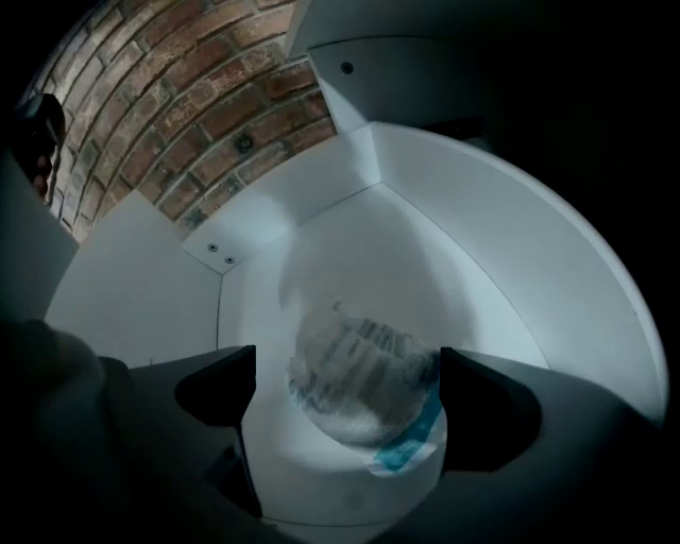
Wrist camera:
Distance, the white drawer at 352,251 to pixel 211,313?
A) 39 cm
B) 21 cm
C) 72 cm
B) 21 cm
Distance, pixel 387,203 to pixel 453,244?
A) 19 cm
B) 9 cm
B) 9 cm
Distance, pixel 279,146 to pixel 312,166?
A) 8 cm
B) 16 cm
B) 16 cm
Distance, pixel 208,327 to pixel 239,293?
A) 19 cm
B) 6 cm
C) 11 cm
B) 6 cm
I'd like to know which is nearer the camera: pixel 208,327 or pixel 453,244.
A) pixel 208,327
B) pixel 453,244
B) pixel 453,244
